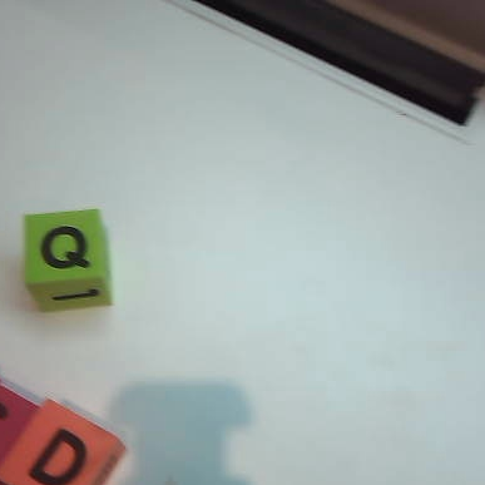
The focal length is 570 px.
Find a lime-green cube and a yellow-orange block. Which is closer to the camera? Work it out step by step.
Lime-green cube: at (68, 276), depth ≈ 36.8 cm
Yellow-orange block: at (63, 458), depth ≈ 32.6 cm
Compare the depths: 32.6 < 36.8
Closer: yellow-orange block
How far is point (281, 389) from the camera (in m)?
0.40
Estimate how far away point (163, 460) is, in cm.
37.7
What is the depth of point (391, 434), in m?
0.39
